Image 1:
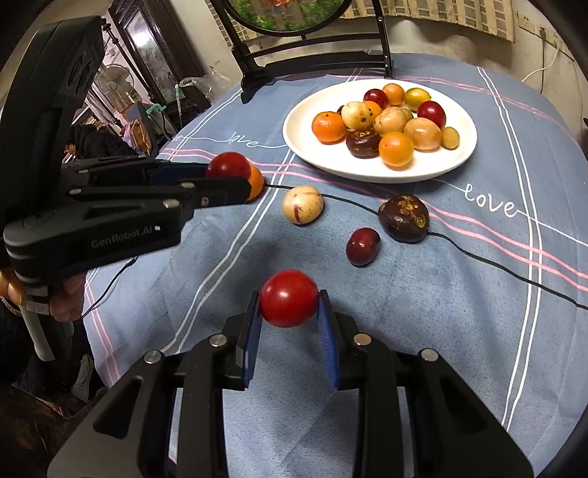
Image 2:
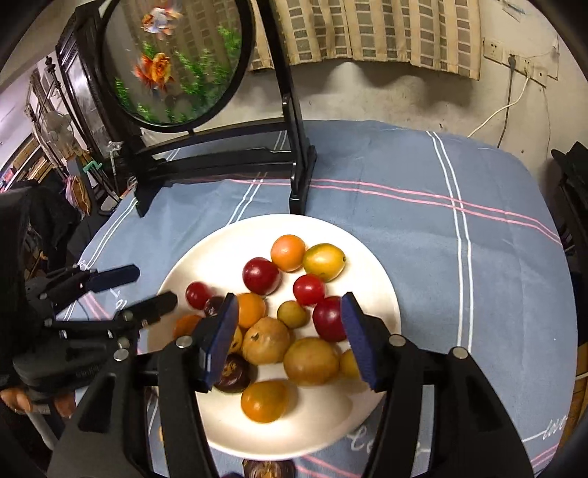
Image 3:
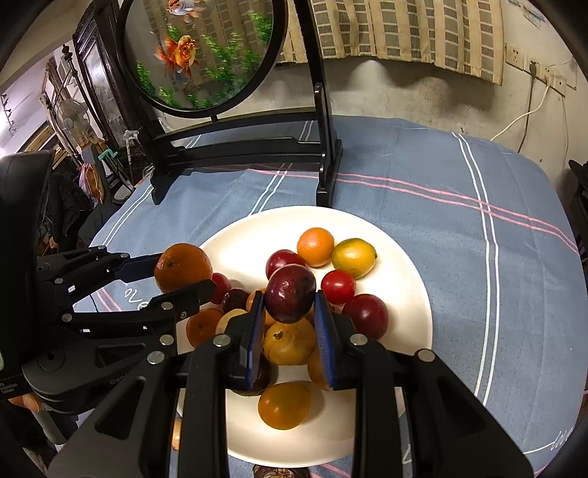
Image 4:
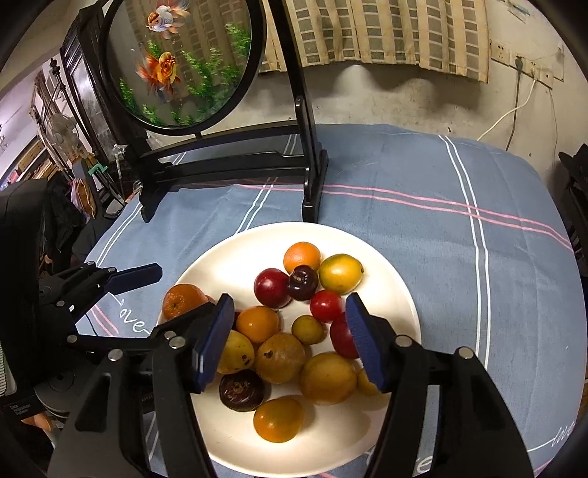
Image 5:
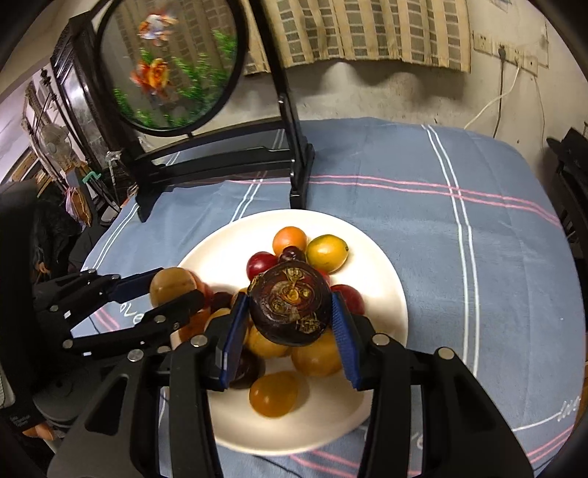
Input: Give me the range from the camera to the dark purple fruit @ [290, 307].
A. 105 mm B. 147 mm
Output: A
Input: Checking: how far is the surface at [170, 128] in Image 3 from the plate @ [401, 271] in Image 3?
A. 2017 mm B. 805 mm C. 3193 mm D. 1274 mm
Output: D
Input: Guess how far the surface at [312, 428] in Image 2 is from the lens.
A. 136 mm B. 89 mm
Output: A
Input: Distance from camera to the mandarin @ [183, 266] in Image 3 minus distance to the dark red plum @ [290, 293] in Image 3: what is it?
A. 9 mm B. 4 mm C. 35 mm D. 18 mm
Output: C
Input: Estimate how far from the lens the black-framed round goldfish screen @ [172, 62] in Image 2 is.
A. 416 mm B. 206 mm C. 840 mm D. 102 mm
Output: B
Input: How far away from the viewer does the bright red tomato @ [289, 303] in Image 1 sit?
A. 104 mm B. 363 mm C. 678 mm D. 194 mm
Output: A
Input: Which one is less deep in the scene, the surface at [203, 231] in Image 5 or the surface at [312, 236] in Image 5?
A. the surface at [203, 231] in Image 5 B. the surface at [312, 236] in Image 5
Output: B
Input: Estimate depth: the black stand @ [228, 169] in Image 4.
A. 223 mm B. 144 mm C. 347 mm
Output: C
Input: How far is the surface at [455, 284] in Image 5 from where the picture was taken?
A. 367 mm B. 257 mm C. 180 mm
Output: C
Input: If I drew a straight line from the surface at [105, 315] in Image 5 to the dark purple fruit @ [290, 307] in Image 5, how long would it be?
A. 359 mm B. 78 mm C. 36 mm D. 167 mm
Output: A
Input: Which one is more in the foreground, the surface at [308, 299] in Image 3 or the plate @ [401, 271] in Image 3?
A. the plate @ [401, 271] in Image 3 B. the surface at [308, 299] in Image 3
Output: B
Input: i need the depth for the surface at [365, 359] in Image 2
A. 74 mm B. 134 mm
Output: A
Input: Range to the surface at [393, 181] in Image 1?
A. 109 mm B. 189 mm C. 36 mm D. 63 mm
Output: B
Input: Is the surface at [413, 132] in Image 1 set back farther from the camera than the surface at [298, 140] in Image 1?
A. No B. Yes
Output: A
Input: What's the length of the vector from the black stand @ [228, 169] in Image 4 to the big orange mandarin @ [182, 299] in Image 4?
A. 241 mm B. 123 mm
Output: A
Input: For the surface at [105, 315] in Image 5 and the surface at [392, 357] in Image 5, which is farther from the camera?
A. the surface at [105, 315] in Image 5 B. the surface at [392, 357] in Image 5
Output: A
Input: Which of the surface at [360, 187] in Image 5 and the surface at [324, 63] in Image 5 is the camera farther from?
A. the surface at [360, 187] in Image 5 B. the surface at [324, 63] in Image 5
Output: B
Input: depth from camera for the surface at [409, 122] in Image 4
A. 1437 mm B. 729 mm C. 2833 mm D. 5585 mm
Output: B
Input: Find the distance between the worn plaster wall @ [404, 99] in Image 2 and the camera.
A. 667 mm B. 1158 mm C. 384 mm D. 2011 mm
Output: A
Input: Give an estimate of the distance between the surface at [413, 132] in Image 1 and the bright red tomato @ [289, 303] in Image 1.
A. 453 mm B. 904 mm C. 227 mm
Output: C
